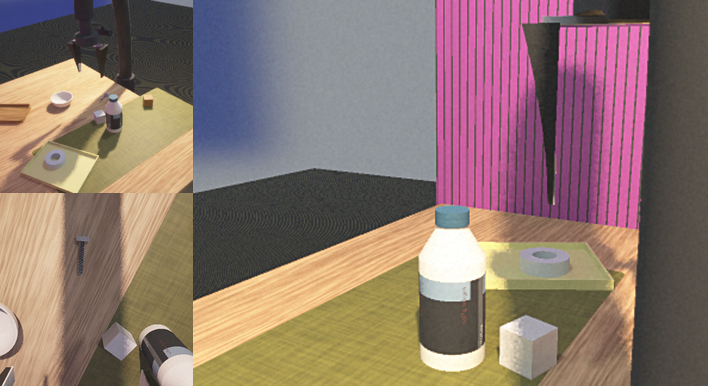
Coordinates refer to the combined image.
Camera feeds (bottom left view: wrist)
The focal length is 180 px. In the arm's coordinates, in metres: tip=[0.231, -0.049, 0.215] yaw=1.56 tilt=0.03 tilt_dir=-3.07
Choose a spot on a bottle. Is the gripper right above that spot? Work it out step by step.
Bottle: pixel (177, 368)
Spot straight below the gripper: (80, 302)
Offset right in the image: about 0.116 m
Offset up in the image: about -0.042 m
Image right, in the arm's axes = (cos(yaw), sin(yaw)) = (cos(1.56), sin(1.56)) = (0.011, 1.000)
Image up, in the arm's axes = (-sin(yaw), cos(yaw)) = (-1.000, 0.011)
Move = offset right * image right + offset up * image up = 0.116 * (0.011, 1.000) + (-0.042) * (-1.000, 0.011) = (0.043, 0.116) m
Goal = tip + move = (0.231, -0.049) + (0.043, 0.116) = (0.274, 0.067) m
Length of the move = sqrt(0.043^2 + 0.116^2) = 0.124 m
Lined up (within 0.02 m)? 0.124 >= 0.02, so no
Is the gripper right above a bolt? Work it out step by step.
Bolt: pixel (82, 252)
Spot straight below the gripper: (80, 302)
Offset right in the image: about 0.001 m
Offset up in the image: about 0.082 m
Image right, in the arm's axes = (cos(yaw), sin(yaw)) = (cos(1.56), sin(1.56)) = (0.011, 1.000)
Image up, in the arm's axes = (-sin(yaw), cos(yaw)) = (-1.000, 0.011)
Move = offset right * image right + offset up * image up = 0.001 * (0.011, 1.000) + 0.082 * (-1.000, 0.011) = (-0.082, 0.002) m
Goal = tip + move = (0.231, -0.049) + (-0.082, 0.002) = (0.149, -0.047) m
Length of the move = sqrt((-0.082)^2 + 0.002^2) = 0.082 m
Lined up (within 0.02 m)? 0.082 >= 0.02, so no
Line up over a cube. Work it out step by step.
Cube: pixel (118, 341)
Spot straight below the gripper: (80, 302)
Offset right in the image: about 0.061 m
Offset up in the image: about -0.047 m
Image right, in the arm's axes = (cos(yaw), sin(yaw)) = (cos(1.56), sin(1.56)) = (0.011, 1.000)
Image up, in the arm's axes = (-sin(yaw), cos(yaw)) = (-1.000, 0.011)
Move = offset right * image right + offset up * image up = 0.061 * (0.011, 1.000) + (-0.047) * (-1.000, 0.011) = (0.048, 0.060) m
Goal = tip + move = (0.231, -0.049) + (0.048, 0.060) = (0.279, 0.011) m
Length of the move = sqrt(0.048^2 + 0.060^2) = 0.077 m
Lined up before moving (within 0.02 m)? 0.077 >= 0.02, so no
